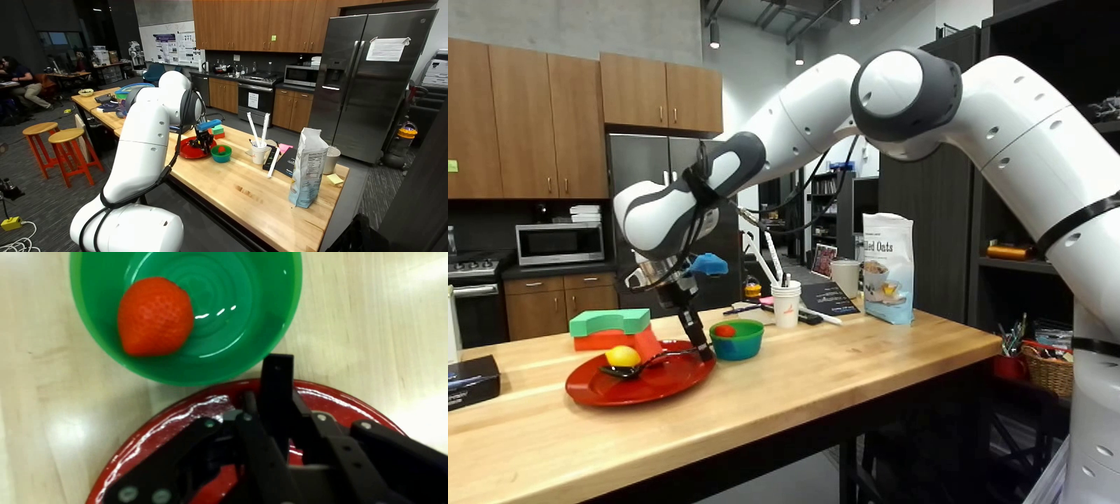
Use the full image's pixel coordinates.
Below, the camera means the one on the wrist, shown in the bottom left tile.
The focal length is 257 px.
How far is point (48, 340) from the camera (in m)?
0.19
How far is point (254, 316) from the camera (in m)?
0.18
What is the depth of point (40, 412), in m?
0.19
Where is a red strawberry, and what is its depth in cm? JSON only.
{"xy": [155, 316], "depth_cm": 13.7}
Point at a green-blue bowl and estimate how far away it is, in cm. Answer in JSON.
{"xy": [244, 339], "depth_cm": 18.1}
